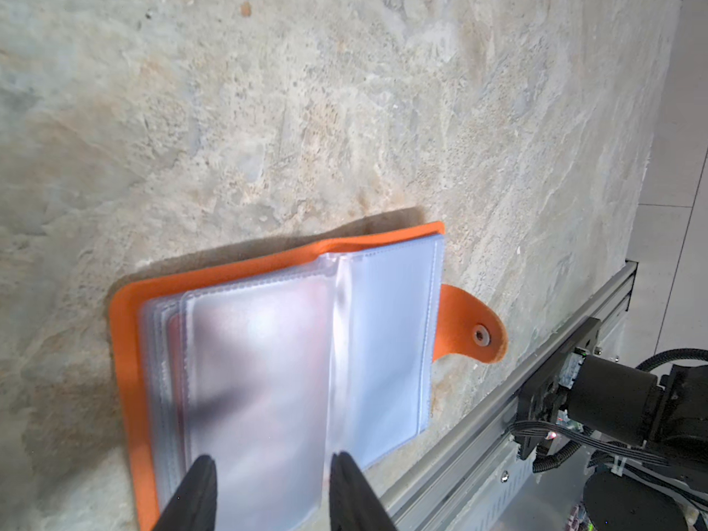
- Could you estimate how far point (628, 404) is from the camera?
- Point (628, 404) has a depth from the camera of 388 mm.
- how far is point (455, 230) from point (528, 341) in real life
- The distance of point (528, 341) from point (455, 230) is about 186 mm.
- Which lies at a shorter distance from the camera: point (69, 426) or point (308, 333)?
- Between point (69, 426) and point (308, 333), the one that comes first in depth is point (69, 426).
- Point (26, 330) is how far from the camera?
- Point (26, 330) appears at a camera distance of 70 mm.
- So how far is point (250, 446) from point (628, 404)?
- The vector from point (250, 446) to point (628, 404) has a length of 390 mm.
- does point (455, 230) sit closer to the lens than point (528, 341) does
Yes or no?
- Yes.
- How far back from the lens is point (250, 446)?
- The distance between the lens and point (250, 446) is 109 mm.
